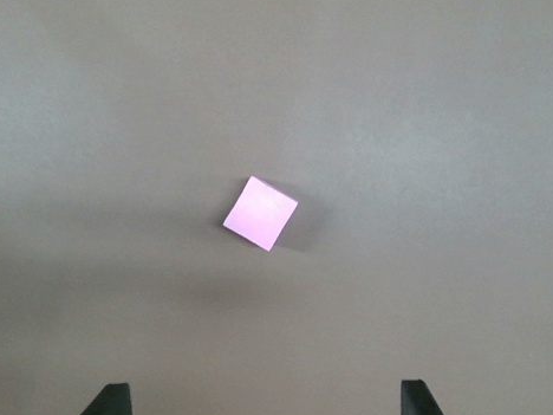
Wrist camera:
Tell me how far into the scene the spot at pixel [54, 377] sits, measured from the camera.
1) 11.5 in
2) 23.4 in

2

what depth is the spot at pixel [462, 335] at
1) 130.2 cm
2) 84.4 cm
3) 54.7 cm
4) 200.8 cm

3

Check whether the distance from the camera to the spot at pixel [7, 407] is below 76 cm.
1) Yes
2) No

1

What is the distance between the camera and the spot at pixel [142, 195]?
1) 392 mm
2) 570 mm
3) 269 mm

2

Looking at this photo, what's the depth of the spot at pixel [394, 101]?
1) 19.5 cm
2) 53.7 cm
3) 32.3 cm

2

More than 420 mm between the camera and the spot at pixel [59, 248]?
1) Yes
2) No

1

